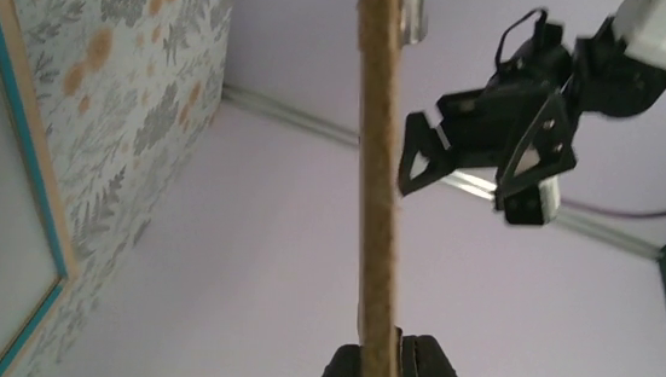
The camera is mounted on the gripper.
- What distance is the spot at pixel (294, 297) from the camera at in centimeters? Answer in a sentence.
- That's 79.5 cm.
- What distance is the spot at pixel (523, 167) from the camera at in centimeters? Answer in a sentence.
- That's 37.9 cm.
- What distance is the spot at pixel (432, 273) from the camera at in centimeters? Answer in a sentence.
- That's 89.8 cm.
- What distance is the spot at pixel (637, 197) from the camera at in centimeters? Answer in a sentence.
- That's 97.5 cm.
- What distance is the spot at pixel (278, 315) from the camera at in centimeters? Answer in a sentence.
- That's 77.1 cm.
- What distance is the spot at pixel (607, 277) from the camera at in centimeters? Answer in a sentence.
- That's 100.5 cm.
